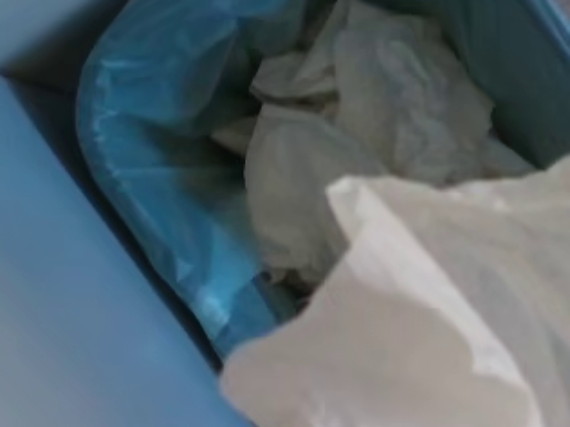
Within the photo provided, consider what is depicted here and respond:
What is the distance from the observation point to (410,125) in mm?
760

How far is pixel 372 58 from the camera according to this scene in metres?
0.756

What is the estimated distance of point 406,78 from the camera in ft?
2.477

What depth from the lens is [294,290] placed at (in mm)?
814

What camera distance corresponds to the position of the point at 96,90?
58.1 centimetres

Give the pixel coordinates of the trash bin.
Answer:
(154, 110)

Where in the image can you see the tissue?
(542,382)

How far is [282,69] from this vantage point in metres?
0.779
